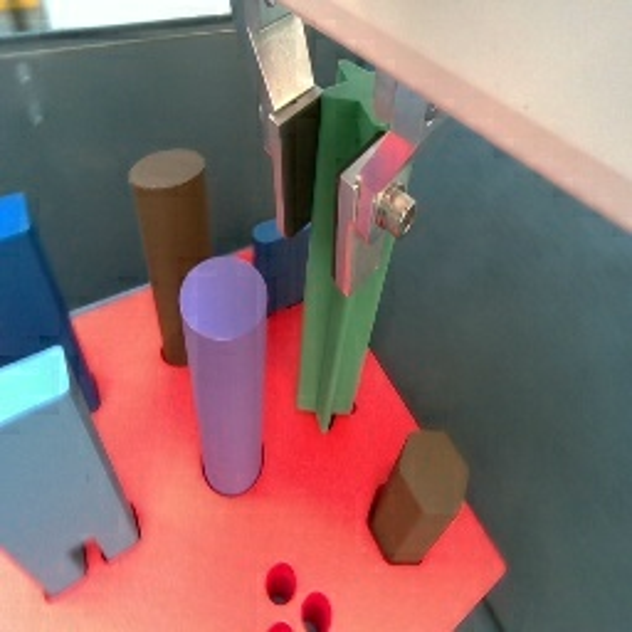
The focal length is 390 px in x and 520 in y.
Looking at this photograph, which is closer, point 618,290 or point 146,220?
point 146,220

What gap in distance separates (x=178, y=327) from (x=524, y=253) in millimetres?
223

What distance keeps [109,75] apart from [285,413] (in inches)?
8.54

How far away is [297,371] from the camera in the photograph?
0.254 meters

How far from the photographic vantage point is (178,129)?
12.13 inches

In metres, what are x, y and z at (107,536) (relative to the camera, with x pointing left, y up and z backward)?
(0.091, -0.075, -0.172)

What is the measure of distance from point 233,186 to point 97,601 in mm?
259

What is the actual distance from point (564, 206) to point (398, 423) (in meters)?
0.149

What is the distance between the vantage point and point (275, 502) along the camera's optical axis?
8.21 inches

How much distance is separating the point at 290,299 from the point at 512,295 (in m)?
0.150

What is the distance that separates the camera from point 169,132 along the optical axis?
0.305 meters

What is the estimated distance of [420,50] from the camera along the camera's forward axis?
6.6cm

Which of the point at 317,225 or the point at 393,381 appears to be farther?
the point at 393,381

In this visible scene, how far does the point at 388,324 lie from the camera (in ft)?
0.994

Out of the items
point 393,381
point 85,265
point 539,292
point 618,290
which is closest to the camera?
point 618,290

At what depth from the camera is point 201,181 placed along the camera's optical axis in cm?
18.6

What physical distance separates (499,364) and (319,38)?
24.9 centimetres

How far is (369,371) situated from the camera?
10.25 inches

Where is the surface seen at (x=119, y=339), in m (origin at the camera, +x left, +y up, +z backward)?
(0.124, -0.012, -0.251)

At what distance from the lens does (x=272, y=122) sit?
13.7 cm

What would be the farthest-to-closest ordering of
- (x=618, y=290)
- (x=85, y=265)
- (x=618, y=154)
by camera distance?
(x=85, y=265) > (x=618, y=290) > (x=618, y=154)

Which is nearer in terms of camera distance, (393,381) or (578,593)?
(578,593)

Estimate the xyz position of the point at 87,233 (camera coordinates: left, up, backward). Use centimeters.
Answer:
(17.7, 5.0, -30.7)
